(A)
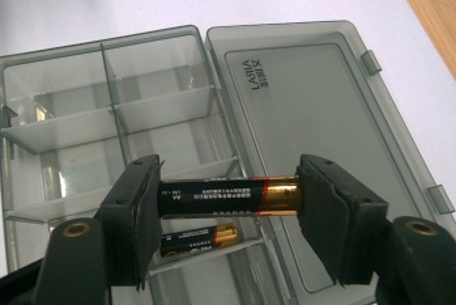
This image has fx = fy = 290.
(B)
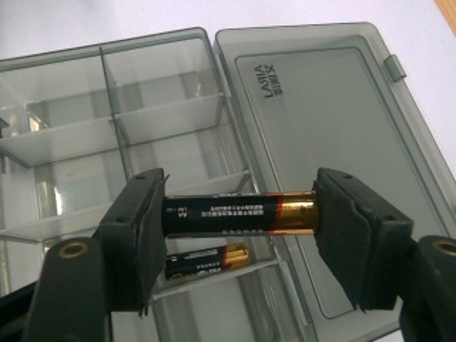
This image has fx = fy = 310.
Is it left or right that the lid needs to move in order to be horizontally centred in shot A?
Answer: Left
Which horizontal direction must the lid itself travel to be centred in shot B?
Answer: Left
